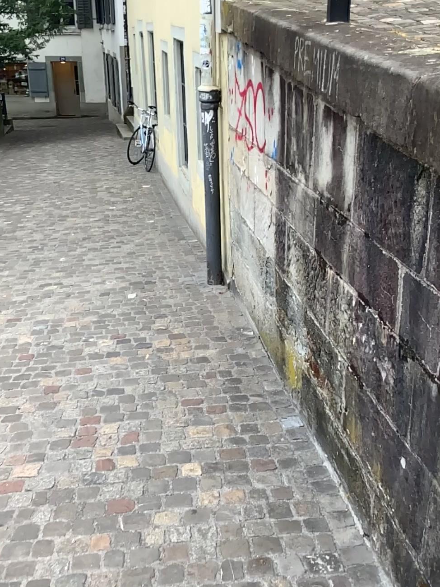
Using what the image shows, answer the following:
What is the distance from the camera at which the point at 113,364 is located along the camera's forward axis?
3.90m

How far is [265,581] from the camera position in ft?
7.23

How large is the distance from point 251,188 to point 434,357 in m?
2.48

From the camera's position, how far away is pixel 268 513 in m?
2.54

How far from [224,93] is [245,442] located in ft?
7.75

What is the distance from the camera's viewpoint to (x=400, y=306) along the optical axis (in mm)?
1944

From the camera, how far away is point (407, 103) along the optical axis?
164cm

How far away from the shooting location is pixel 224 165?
4.68 m

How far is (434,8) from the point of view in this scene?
331 cm

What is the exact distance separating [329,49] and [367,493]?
4.61 ft

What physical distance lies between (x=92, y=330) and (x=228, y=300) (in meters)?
0.96

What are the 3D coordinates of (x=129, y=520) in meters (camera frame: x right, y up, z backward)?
(-0.32, -0.81, -2.54)

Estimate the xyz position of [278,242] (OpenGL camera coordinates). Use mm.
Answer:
(280, 241, -3430)

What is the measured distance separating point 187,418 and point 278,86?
1.55 m

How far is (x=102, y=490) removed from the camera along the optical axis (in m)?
2.74

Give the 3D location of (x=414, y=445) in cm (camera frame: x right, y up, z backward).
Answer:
(52, -41, -190)

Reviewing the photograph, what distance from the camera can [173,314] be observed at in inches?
183

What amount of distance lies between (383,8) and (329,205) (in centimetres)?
139
